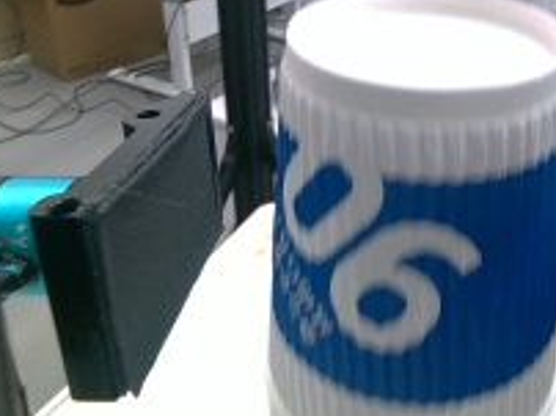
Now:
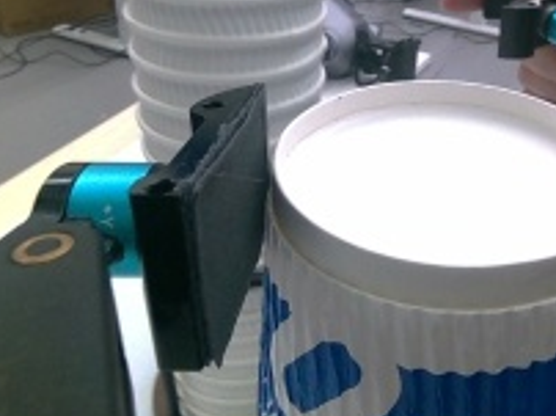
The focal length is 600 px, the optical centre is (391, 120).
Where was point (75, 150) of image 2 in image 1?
hidden
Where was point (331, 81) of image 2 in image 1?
hidden
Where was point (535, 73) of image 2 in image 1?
out of view
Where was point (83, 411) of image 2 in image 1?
on the gripper
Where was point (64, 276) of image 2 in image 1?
on the gripper
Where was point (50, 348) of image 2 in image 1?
on the gripper
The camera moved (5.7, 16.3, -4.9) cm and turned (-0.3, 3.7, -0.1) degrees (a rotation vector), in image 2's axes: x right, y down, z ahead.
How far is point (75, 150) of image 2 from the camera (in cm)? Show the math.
In image 1: hidden, so can't triangulate
Depth ≈ 57.2 cm
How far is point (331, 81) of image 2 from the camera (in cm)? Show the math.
In image 1: hidden, so can't triangulate
Depth ≈ 216.9 cm
